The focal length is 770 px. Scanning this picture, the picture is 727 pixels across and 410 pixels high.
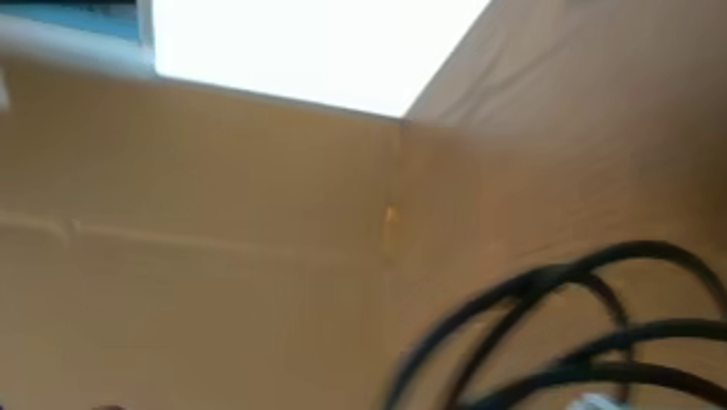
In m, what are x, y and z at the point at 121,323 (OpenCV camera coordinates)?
(-0.304, 0.150, 0.964)

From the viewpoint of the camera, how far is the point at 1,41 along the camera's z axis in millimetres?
1033

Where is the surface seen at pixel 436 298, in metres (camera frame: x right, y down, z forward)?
(0.081, 0.103, 0.832)

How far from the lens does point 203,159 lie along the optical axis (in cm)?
104.5

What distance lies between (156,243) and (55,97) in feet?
0.777

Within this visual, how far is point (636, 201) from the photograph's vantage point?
47.7 cm

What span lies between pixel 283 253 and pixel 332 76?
24.5 centimetres

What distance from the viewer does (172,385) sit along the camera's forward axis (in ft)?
3.139

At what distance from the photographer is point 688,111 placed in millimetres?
439

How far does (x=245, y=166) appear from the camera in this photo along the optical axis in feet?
3.461

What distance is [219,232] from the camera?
1.021m

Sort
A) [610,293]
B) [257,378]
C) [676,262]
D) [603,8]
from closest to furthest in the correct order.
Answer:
1. [676,262]
2. [610,293]
3. [603,8]
4. [257,378]

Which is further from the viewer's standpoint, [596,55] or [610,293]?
[596,55]

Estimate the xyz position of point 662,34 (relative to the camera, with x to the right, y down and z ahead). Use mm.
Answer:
(188, -107, 477)

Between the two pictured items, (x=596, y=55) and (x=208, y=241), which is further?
(x=208, y=241)

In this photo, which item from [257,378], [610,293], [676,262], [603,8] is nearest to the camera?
[676,262]

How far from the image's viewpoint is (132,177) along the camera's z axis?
101.7 centimetres

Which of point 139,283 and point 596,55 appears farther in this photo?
point 139,283

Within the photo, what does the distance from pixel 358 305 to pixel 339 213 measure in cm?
13.0

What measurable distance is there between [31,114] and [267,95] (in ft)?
1.010

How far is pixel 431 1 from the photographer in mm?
830

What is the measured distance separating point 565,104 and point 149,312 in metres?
0.611

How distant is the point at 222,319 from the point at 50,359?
0.692ft
